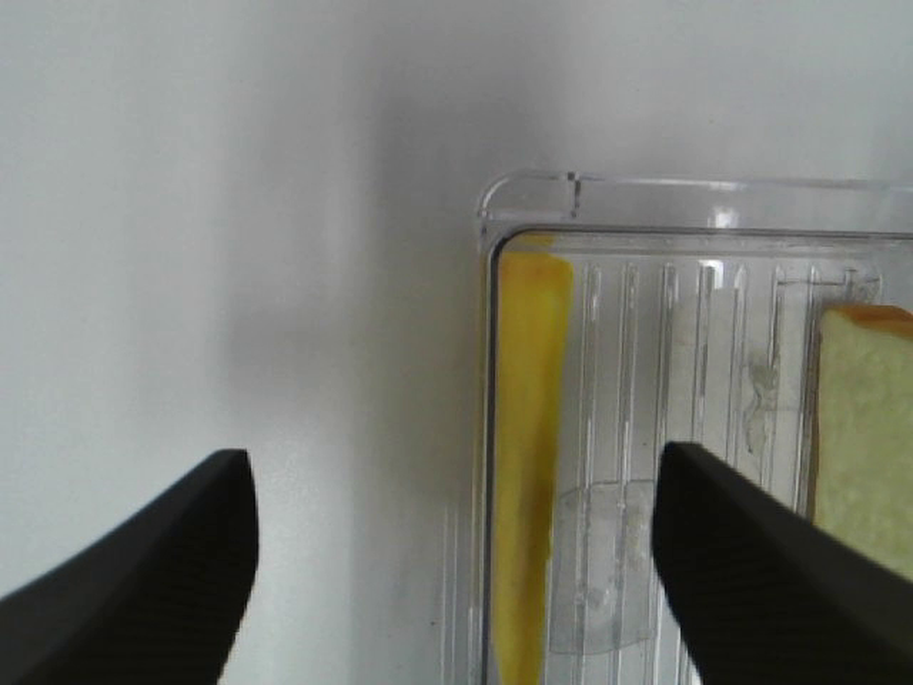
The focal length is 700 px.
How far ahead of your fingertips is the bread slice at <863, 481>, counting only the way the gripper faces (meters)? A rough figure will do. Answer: 0.06 m.
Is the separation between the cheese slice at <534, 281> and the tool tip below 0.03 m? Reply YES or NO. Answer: NO.
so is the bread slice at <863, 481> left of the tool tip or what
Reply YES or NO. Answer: NO.
